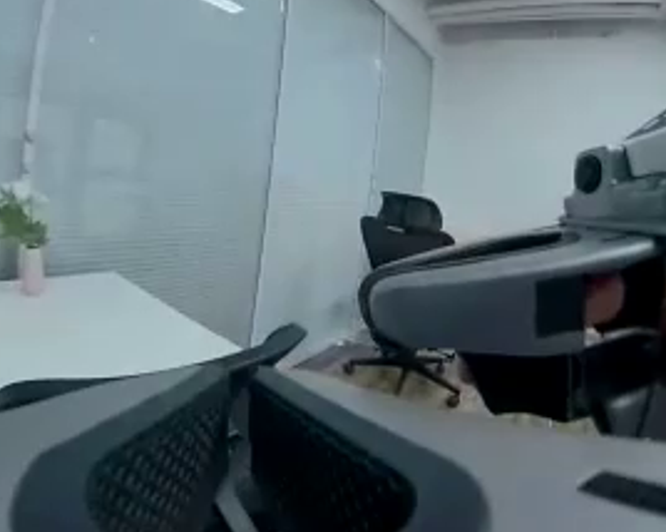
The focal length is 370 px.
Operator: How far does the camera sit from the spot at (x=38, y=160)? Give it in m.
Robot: About 0.800 m.
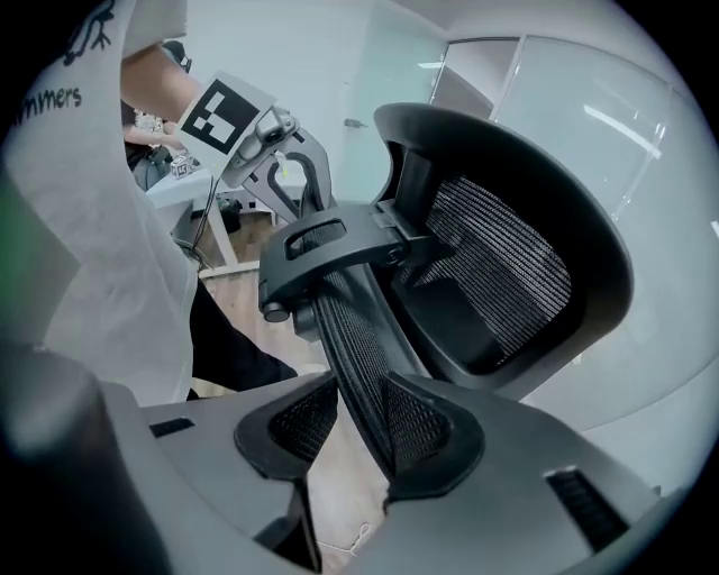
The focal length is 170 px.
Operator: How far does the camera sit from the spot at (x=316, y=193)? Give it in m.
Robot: About 0.197 m.
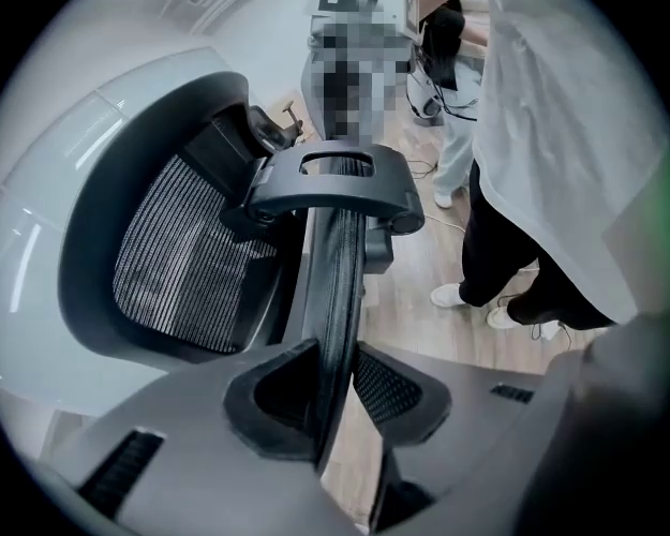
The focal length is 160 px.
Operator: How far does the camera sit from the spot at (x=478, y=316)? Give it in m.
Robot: About 0.621 m.
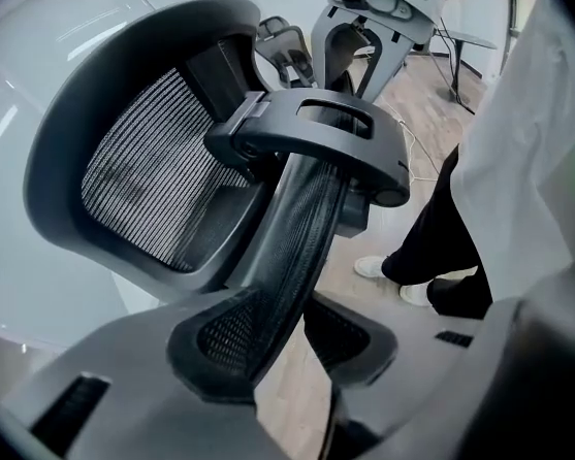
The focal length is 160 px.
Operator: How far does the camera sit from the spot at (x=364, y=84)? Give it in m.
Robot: About 0.108 m.
